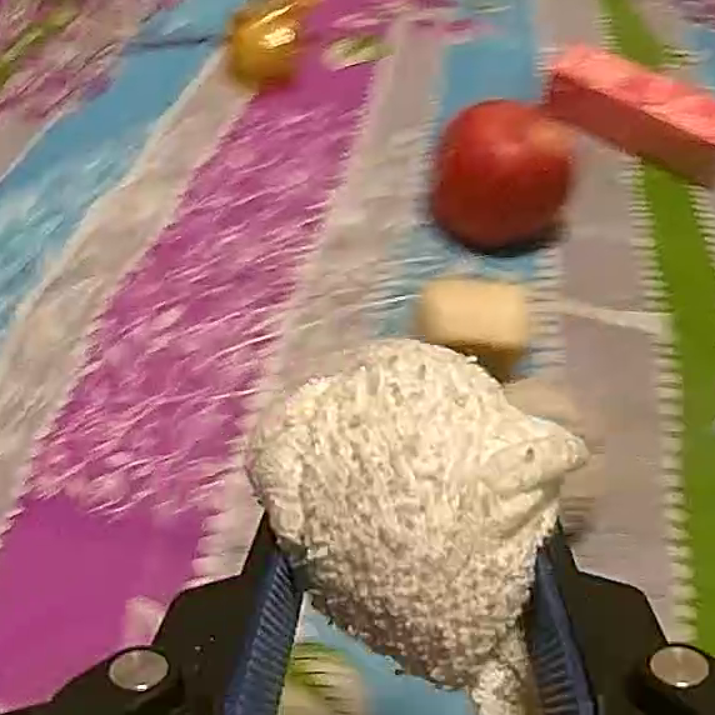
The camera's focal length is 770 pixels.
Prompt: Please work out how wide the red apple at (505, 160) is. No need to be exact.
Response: 7 centimeters

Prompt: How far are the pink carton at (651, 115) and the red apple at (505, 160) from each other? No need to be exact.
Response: 16 centimeters

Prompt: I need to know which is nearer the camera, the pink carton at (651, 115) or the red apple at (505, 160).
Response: the red apple

